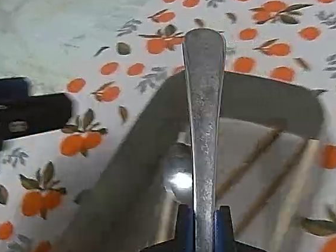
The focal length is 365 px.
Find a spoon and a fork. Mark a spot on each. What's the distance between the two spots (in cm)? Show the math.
Spoon: pixel (176, 173), depth ≈ 27.3 cm
Fork: pixel (203, 108), depth ≈ 14.3 cm
Difference in the image plane ≈ 4.7 cm
Depth difference = 27.3 - 14.3 = 13.0 cm
Total distance = √(difference in the image plane² + depth difference²) = √(4.7² + 13.0²) = 13.8 cm
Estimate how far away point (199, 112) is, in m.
0.142
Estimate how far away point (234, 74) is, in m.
0.253
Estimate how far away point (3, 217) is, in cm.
29.4
